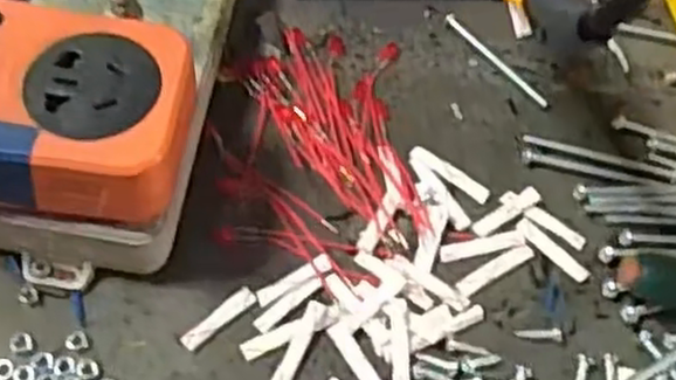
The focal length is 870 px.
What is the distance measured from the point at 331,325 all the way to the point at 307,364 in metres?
0.01

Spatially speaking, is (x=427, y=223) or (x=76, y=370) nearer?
(x=76, y=370)

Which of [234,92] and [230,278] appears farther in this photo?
[234,92]

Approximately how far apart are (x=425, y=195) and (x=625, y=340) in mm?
82

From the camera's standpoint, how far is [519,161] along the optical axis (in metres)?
0.34

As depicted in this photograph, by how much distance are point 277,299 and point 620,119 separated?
6.20 inches

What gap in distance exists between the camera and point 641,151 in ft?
1.16

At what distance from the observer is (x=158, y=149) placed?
0.25 m

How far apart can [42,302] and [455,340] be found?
14.0cm

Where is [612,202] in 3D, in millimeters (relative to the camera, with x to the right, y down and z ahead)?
(99, 4, 337)

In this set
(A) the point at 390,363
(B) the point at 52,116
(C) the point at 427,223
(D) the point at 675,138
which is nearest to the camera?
(B) the point at 52,116

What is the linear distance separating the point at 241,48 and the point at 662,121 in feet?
0.56

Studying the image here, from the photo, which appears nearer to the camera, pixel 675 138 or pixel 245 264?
pixel 245 264

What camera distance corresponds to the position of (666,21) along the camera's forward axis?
39.4 cm

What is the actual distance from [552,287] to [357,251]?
0.226 feet

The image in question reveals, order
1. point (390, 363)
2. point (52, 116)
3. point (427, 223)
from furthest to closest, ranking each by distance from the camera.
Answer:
point (427, 223), point (390, 363), point (52, 116)

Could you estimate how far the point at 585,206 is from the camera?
1.104 ft

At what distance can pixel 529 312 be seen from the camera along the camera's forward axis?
0.31 meters

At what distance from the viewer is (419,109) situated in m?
0.35

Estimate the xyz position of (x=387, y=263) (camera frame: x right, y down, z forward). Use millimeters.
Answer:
(16, 25, 310)

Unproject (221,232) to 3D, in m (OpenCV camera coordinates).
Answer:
(-0.042, 0.015, 0.313)

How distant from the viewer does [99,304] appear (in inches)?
11.56

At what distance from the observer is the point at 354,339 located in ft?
0.97
